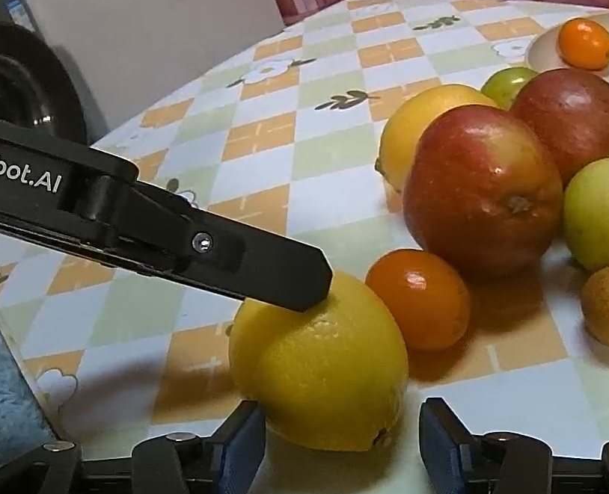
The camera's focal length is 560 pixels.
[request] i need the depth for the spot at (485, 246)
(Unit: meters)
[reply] 0.19 meters
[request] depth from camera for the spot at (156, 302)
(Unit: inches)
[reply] 11 inches
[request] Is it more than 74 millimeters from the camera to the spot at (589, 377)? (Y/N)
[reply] Y
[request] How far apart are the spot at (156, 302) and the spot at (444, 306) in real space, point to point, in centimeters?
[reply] 16 centimeters
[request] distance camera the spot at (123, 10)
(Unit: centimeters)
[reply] 121 centimeters
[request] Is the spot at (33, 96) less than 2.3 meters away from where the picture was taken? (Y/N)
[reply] Y
